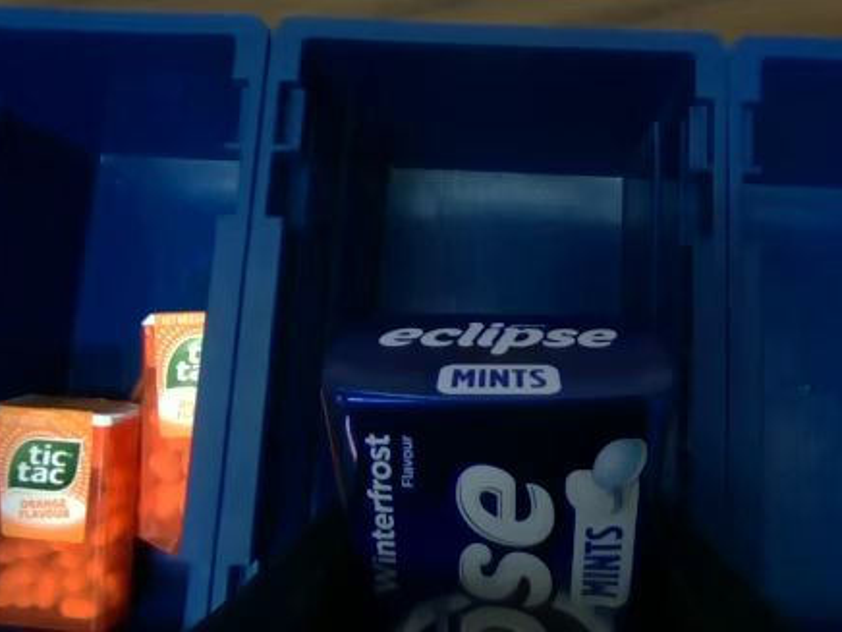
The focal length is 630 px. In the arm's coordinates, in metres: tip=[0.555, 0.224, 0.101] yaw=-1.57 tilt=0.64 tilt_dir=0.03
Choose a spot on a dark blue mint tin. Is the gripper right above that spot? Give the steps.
Dark blue mint tin: at (499, 468)
Going straight down, the gripper lands at: (516, 484)
Offset right in the picture ≈ -0.001 m
Offset up in the picture ≈ 0.007 m
Picture right, in the arm's axes = (cos(yaw), sin(yaw)) = (cos(-1.57), sin(-1.57)) = (0.001, -1.000)
Picture up, in the arm's axes = (-sin(yaw), cos(yaw)) = (1.000, 0.001)
Move = offset right × picture right + offset up × picture up = -0.001 × (0.001, -1.000) + 0.007 × (1.000, 0.001) = (0.007, 0.001) m
Goal = tip + move = (0.555, 0.224) + (0.007, 0.001) = (0.562, 0.225) m
Distance to move = √(0.007² + 0.001²) = 0.007 m
Lined up (within 0.02 m)? 0.007 < 0.02, so yes
